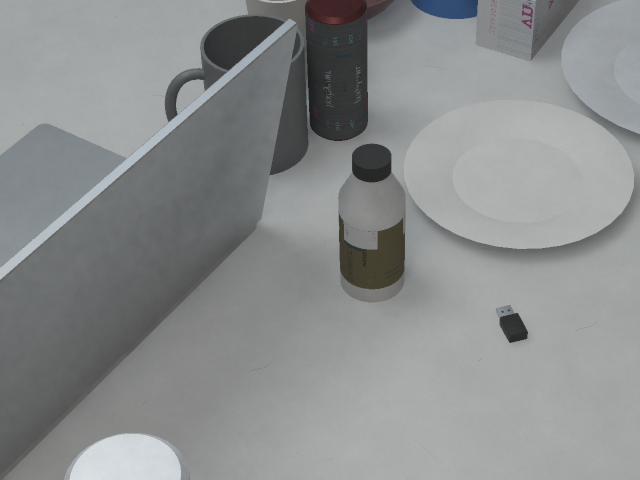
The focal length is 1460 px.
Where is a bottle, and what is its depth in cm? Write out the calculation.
Location: (372, 227)
Edge pixels: (339, 223), (404, 223)
Size in pixels = 404 - 339 = 65 px
True size ≈ 5.0 cm
Distance from the camera = focal length × true size / size in pixels = 1460 × 5.0 / 65 = 112.3 cm
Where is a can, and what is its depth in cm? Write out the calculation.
Location: (337, 67)
Edge pixels: (308, 70), (367, 69)
Size in pixels = √((367 - 308)² + (70 - 69)²) = 59 px
True size ≈ 5.1 cm
Distance from the camera = focal length × true size / size in pixels = 1460 × 5.1 / 59 = 126.2 cm
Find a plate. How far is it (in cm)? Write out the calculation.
Location: (519, 174)
Edge pixels: (404, 174), (633, 174)
Size in pixels = 633 - 404 = 229 px
True size ≈ 19.6 cm
Distance from the camera = focal length × true size / size in pixels = 1460 × 19.6 / 229 = 125.0 cm
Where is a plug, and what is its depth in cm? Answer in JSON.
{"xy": [511, 324], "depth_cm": 113.6}
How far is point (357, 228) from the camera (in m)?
1.119
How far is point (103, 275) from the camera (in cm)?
100.9
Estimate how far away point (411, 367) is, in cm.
111.9
